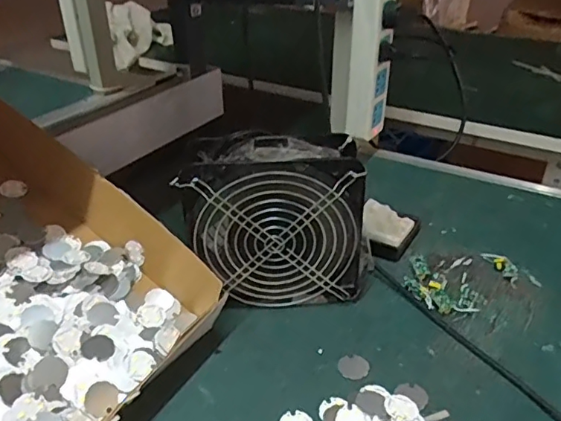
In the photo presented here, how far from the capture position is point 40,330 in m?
0.414

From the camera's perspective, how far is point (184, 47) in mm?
754

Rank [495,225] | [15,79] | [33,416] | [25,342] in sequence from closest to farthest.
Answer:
1. [33,416]
2. [25,342]
3. [495,225]
4. [15,79]

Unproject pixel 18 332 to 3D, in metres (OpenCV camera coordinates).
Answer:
(-0.201, 0.094, 0.409)

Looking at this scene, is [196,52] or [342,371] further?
[196,52]

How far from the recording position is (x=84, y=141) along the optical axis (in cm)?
67.8

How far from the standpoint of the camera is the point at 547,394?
405mm

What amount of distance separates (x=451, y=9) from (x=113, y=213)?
2.620 metres

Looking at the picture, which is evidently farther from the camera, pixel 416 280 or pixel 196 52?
pixel 196 52

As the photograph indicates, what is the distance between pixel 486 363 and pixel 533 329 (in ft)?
0.213

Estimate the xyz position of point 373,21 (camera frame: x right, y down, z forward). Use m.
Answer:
(0.108, -0.220, 0.619)

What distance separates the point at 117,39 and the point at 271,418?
3.203ft

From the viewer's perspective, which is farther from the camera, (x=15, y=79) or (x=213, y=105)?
(x=15, y=79)

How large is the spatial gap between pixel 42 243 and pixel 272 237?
0.214 m

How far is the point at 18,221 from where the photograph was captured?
49.9 centimetres

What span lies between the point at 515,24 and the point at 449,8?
1.181m

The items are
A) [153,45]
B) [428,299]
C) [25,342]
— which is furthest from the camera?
[153,45]

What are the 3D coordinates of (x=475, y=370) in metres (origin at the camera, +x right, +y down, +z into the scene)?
(0.157, 0.129, 0.427)

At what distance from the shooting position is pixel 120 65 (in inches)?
44.69

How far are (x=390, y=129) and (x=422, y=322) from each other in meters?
0.532

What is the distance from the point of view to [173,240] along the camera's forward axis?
468 millimetres

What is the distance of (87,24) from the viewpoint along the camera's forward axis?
902 millimetres

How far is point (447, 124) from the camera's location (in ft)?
2.778
